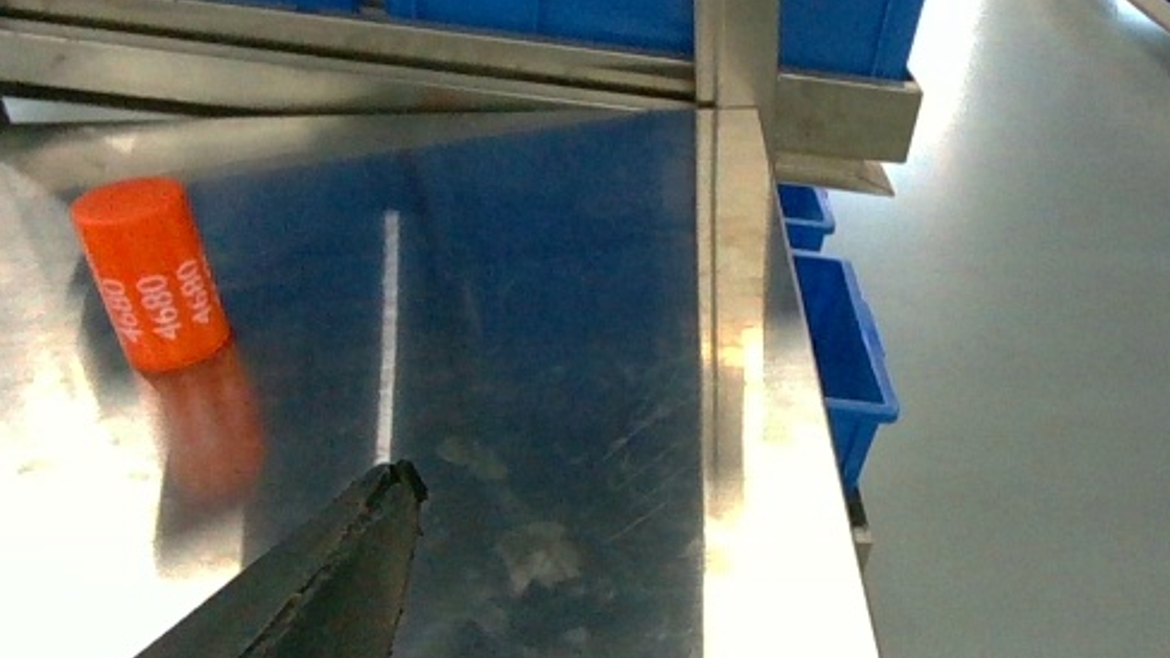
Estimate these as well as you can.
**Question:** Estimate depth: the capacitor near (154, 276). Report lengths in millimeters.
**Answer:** Around 439 millimeters.

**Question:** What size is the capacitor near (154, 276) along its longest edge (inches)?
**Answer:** Around 3.7 inches.

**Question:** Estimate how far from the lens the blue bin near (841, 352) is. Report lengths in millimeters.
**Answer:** Around 1253 millimeters.

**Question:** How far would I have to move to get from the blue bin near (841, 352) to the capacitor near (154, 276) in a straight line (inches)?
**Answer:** Around 36.4 inches.

